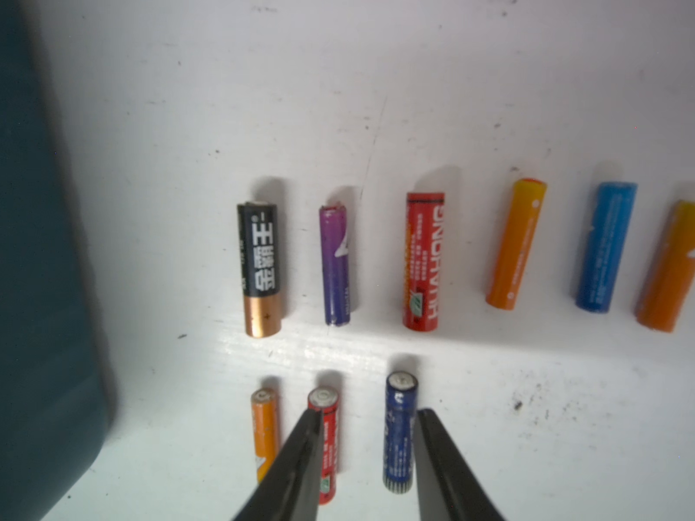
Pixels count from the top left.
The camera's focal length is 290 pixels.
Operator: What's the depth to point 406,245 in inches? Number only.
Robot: 4.0
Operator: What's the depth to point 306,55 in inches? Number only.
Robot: 3.9
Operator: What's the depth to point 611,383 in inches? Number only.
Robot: 4.4
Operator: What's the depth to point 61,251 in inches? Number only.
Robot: 4.7
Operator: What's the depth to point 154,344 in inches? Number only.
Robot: 5.3
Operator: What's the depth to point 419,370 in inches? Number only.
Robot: 4.8
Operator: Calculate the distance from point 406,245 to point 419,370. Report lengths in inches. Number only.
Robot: 2.1
